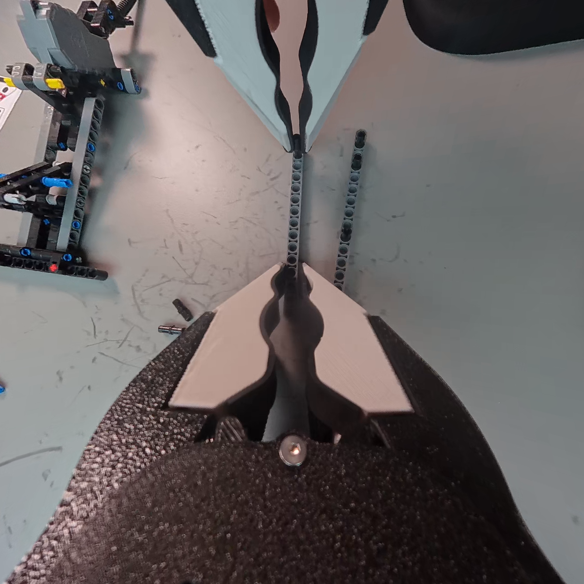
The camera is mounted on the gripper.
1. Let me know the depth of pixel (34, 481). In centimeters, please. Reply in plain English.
Pixel (34, 481) is at a depth of 14.6 cm.
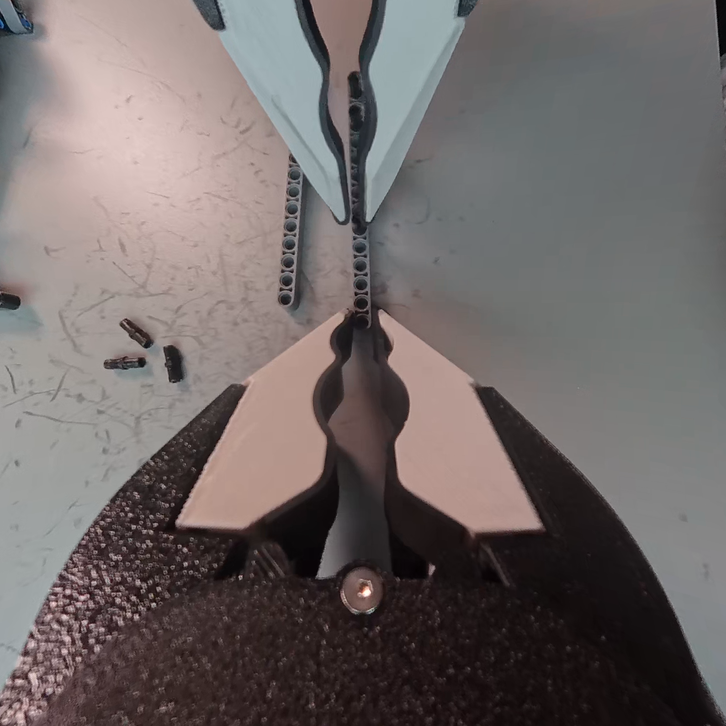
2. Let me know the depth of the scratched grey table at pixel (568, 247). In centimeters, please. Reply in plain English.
The scratched grey table at pixel (568, 247) is at a depth of 14.9 cm.
